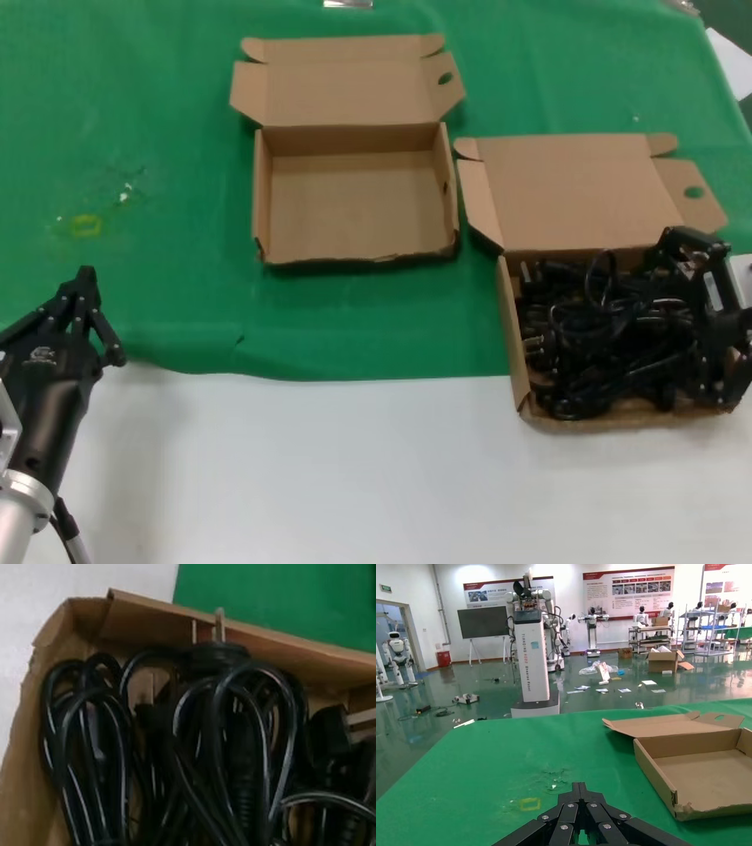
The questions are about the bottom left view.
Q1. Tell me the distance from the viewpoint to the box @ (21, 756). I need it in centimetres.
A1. That's 24 centimetres.

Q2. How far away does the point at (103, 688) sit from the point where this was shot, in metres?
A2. Maybe 0.26 metres.

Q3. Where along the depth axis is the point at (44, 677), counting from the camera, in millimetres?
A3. The depth is 256 millimetres.

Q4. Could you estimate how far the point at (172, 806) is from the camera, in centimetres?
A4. Close to 27 centimetres.

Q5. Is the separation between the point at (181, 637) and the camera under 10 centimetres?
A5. no

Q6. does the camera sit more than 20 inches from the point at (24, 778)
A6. no

